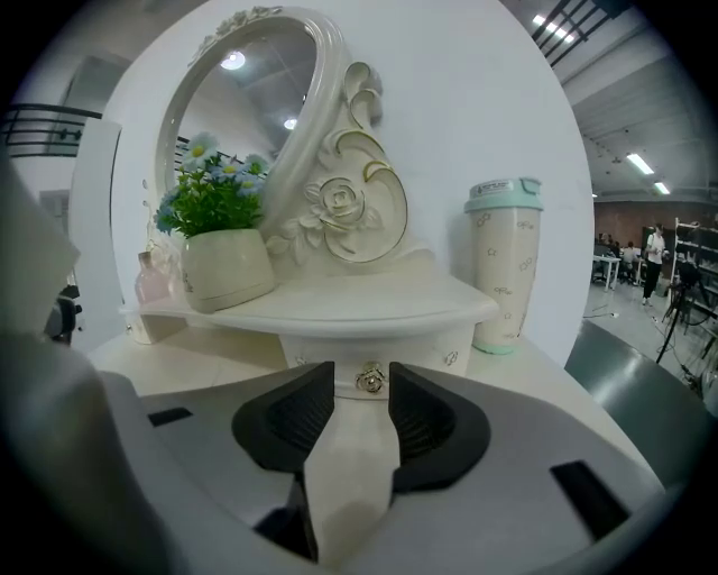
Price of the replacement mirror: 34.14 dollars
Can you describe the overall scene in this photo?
A gripper with black fingertips is pointed at an ornate white vanity that has a mirror and carved decoration. A potted plant and a tall patterned cup stand on it. Behind it is a large indoor workspace with ceiling lights, people and equipment.
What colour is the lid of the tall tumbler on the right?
The tumbler's lid is mint green.
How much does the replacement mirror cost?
The replacement mirror costs 34.14 dollars.
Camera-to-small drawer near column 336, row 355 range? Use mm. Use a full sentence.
In camera coordinates, the small drawer near column 336, row 355 has a depth of 132 millimeters.
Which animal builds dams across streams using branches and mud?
The beaver
